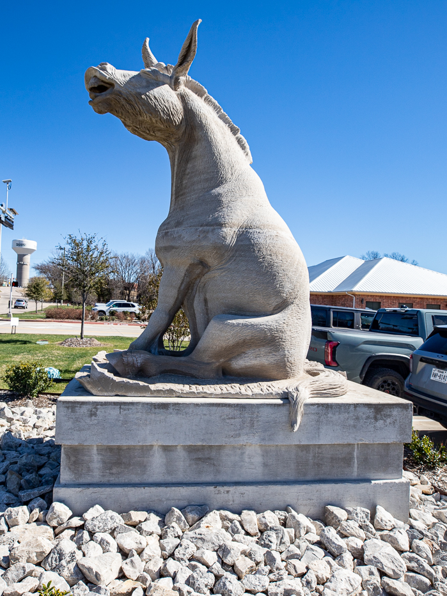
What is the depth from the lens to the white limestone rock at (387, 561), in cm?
230.5
